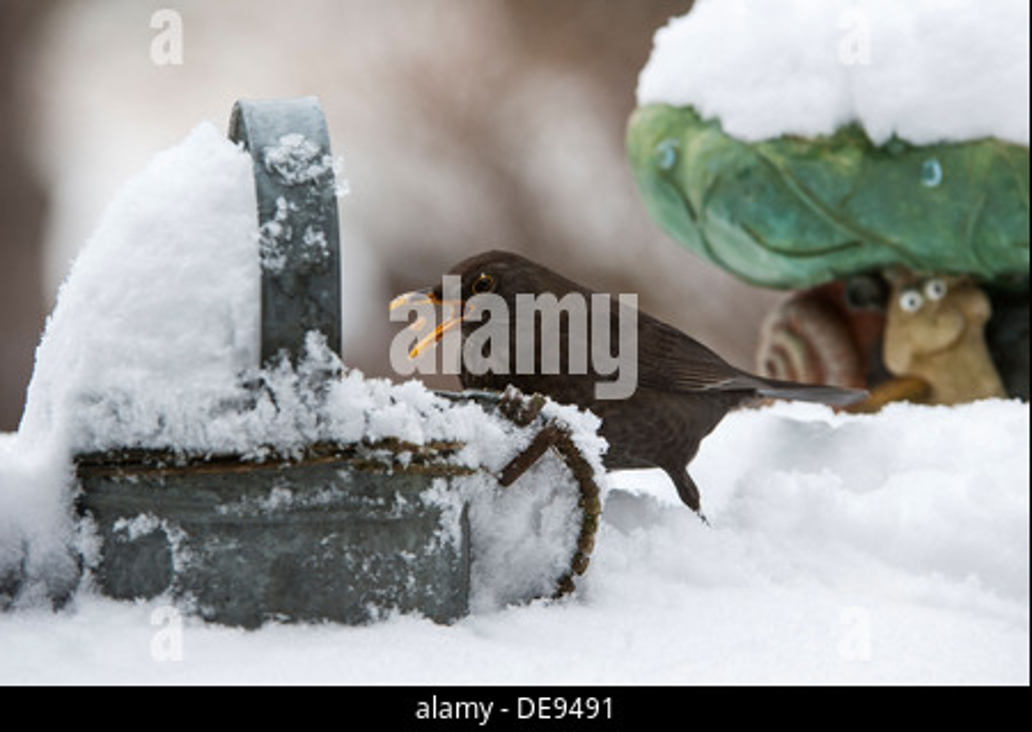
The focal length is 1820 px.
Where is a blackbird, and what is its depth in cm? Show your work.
Pixel: (661, 368)
Edges: (409, 294), (858, 400)
Apparent size = √((858 - 409)² + (400 - 294)²) = 461 px
Real size ≈ 24.7 cm
Distance = focal length × real size / apparent size = 1820 × 24.7 / 461 = 97.5 cm
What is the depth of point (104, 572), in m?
0.744
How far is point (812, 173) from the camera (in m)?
1.430
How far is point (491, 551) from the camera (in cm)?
79.3
